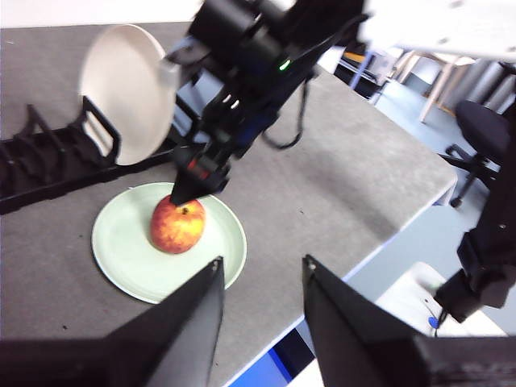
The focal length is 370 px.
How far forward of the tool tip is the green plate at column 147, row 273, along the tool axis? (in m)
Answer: I'd say 0.296m.
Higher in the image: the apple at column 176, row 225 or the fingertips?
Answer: In the image, the apple at column 176, row 225 appears higher than the fingertips.
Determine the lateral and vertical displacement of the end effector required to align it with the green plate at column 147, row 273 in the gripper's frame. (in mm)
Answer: You'd move 149mm to the left and 187mm down.
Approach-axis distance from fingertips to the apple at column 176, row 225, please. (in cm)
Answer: 30.9cm more.
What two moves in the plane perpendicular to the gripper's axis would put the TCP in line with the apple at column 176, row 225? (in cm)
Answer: Shift 11.1cm to the left and 12.6cm down.
